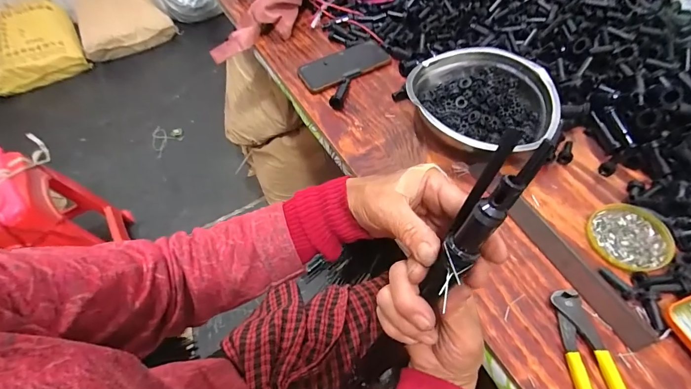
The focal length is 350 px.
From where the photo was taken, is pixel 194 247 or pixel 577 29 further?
pixel 577 29

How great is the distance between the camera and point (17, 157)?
3.427ft

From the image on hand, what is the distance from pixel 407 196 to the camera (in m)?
0.277

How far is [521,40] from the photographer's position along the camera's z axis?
0.584 m

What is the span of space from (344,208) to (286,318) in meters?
0.307

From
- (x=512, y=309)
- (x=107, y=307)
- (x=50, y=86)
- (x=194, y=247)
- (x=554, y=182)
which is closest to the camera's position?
(x=107, y=307)

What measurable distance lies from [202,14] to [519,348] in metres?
2.764

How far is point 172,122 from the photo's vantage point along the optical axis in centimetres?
188.8

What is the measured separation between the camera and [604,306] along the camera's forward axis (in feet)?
1.200

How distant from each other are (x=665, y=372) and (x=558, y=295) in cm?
11.0

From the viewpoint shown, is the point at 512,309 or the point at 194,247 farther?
the point at 512,309

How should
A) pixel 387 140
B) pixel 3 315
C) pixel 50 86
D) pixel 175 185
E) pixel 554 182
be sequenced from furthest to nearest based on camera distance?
pixel 50 86
pixel 175 185
pixel 387 140
pixel 554 182
pixel 3 315

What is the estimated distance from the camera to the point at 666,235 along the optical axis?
40.8 cm

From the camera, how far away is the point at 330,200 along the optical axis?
1.049 ft

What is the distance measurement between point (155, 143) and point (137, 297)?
5.605ft

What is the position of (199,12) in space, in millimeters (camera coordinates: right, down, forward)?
(-1003, -1254, 2384)

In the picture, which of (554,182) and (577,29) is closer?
(554,182)

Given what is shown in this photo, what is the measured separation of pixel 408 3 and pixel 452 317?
2.067 ft

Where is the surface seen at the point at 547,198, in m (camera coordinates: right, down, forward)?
(0.269, 0.005, 0.462)

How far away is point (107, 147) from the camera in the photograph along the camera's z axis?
6.042ft

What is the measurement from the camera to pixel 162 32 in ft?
7.721

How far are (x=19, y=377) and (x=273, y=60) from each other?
0.636 m

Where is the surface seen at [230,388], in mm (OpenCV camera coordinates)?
(-147, 249, 444)
